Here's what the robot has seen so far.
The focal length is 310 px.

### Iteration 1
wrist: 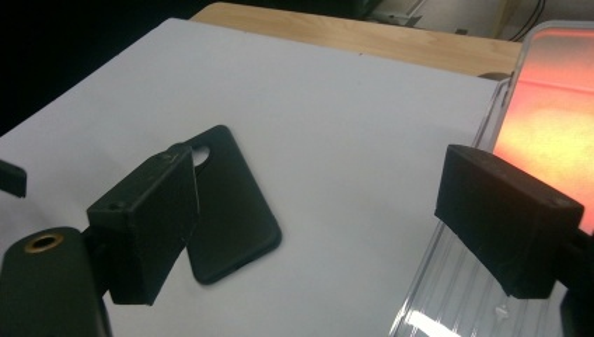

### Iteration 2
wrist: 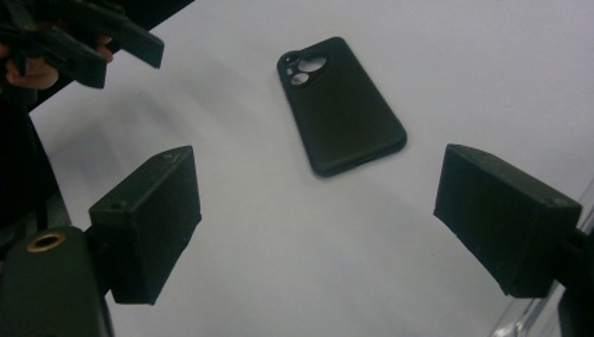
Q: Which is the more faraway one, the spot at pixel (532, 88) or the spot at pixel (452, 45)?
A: the spot at pixel (452, 45)
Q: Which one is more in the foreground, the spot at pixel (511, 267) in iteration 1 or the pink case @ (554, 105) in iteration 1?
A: the spot at pixel (511, 267) in iteration 1
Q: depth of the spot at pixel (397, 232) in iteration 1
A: around 0.232 m
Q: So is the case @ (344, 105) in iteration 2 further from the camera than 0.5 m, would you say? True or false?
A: false
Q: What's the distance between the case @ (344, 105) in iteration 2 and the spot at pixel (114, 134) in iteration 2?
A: around 0.269 m
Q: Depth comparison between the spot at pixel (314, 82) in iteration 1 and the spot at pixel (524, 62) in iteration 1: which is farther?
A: the spot at pixel (314, 82) in iteration 1
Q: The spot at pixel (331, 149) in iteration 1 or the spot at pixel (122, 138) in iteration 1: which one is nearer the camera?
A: the spot at pixel (331, 149) in iteration 1
